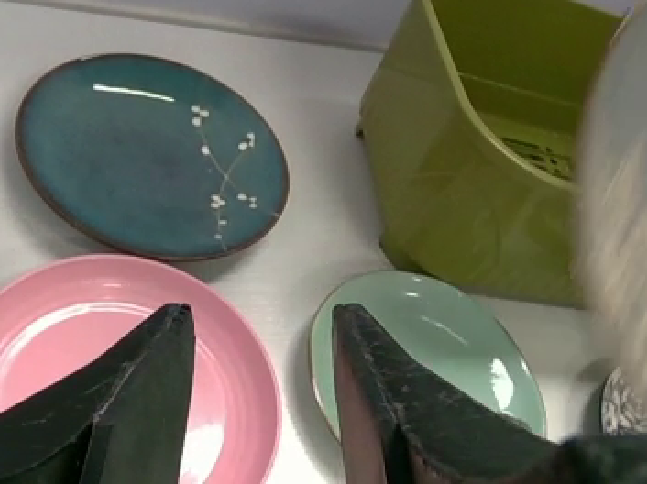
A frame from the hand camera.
Which half of the photo should I crop off to keep the blue plate located at (142,149), left or right?

right

Compared with the spot now at the image centre, does the teal plate located at (435,319) slip out of the picture later or earlier when the camera turns right?

later

